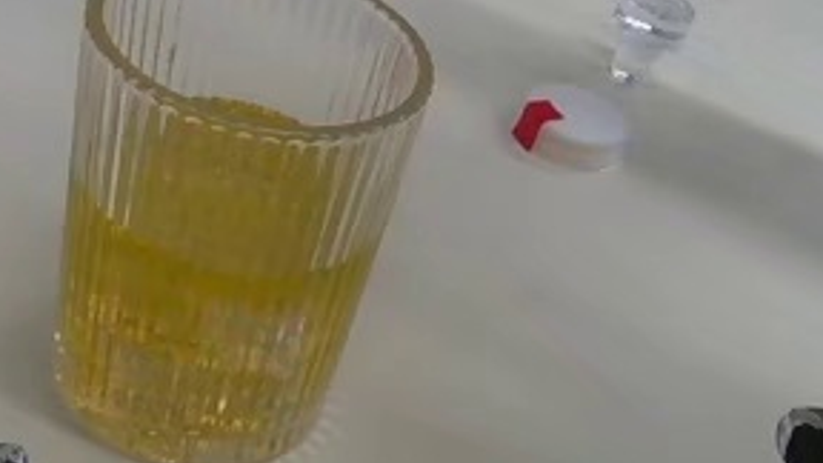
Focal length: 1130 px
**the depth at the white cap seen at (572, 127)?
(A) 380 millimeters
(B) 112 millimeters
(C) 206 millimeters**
A

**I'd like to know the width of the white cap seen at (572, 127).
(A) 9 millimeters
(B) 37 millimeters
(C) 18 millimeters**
B

